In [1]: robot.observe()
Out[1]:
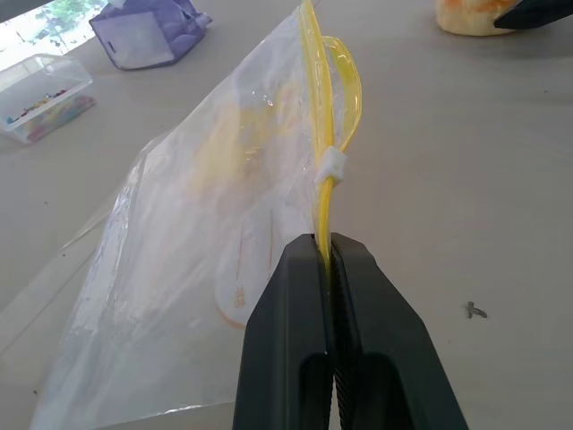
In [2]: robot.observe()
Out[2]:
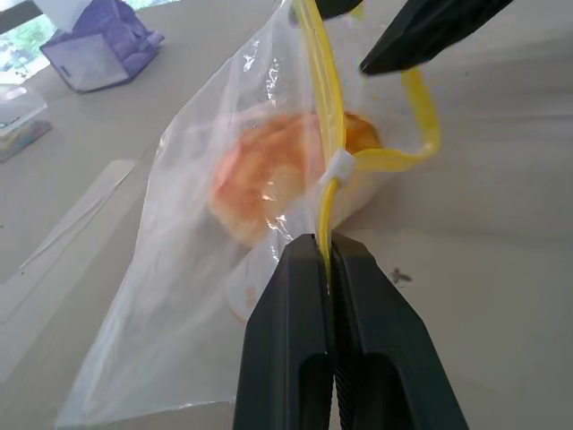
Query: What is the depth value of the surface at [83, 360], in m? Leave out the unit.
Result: 0.162
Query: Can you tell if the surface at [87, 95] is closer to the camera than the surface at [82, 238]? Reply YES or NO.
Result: NO
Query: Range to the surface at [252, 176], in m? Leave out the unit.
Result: 0.167
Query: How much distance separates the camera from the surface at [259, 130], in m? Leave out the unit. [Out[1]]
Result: 0.186
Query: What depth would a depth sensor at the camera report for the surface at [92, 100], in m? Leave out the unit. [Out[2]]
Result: 0.418
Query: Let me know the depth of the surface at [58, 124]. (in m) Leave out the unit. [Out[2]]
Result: 0.395
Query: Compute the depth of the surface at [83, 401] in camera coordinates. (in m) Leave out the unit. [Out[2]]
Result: 0.147
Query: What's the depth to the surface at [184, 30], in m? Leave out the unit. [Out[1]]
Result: 0.415
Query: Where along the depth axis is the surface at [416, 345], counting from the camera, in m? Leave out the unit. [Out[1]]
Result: 0.062
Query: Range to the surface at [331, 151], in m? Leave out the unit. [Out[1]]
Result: 0.093
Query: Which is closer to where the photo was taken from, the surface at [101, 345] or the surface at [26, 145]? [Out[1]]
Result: surface at [101, 345]
